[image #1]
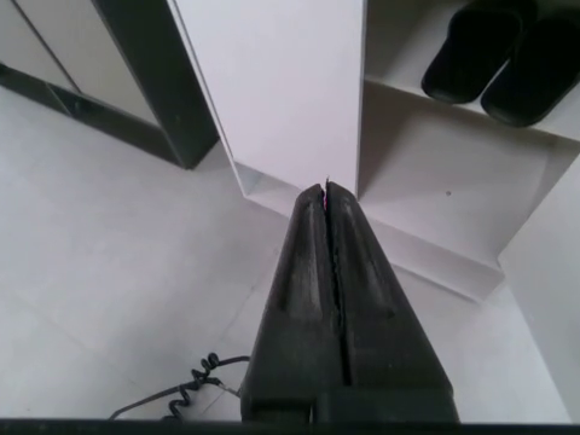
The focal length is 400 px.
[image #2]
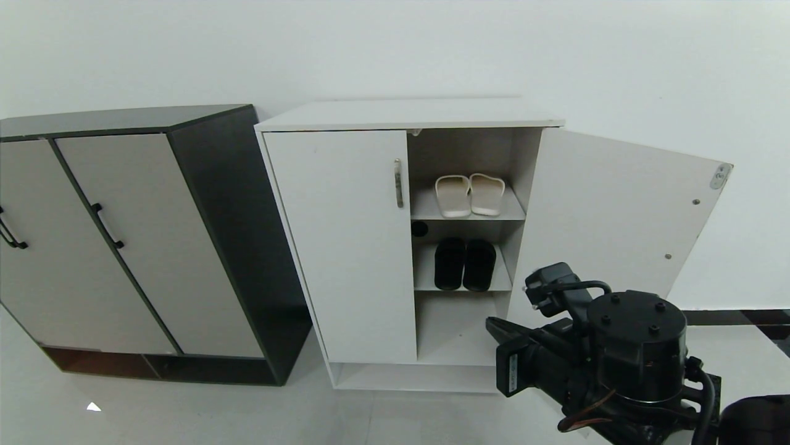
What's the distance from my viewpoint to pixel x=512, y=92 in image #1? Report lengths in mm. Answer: The camera is 435 mm from pixel x=512, y=92 in image #1.
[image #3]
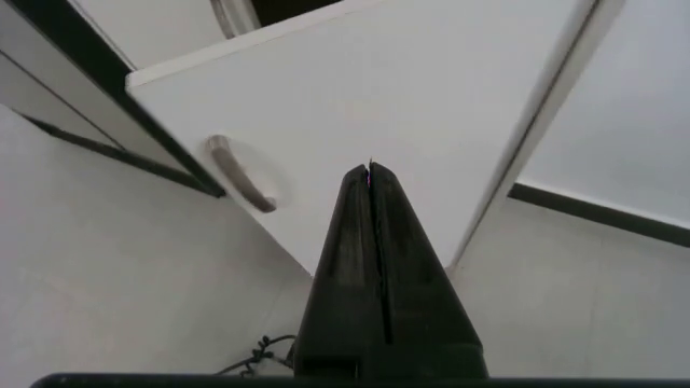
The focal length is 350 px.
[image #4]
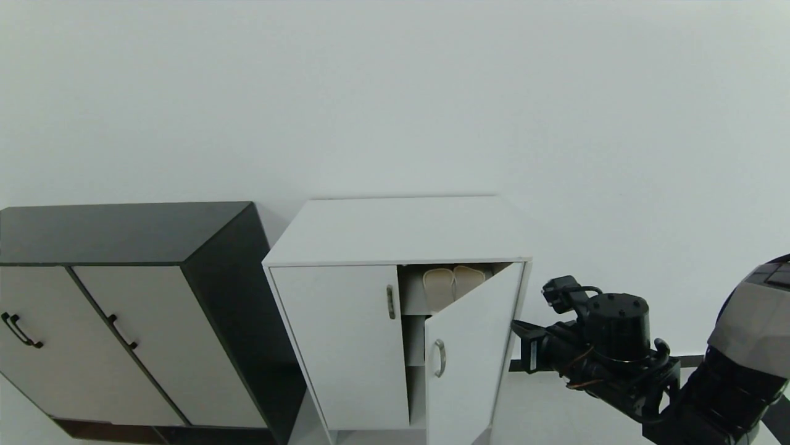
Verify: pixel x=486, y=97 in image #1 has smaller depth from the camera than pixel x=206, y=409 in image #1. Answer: Yes
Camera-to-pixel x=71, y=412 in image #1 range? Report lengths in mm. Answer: I'd say 723 mm.
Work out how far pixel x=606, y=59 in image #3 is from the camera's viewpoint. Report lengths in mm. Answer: Around 449 mm.
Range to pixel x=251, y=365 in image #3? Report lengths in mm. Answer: About 842 mm from the camera.
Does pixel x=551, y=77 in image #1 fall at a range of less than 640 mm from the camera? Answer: Yes
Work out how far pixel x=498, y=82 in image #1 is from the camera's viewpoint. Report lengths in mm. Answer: Approximately 445 mm.
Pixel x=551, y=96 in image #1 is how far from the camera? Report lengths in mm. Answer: It's roughly 421 mm from the lens.
